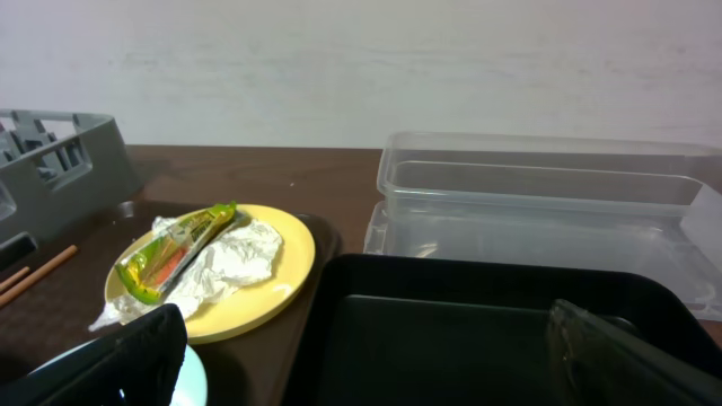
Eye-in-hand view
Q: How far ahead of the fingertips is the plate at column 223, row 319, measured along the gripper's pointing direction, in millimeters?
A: Approx. 158 mm.
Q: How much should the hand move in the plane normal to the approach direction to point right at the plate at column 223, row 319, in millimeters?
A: It's 110 mm to the left and 141 mm down.
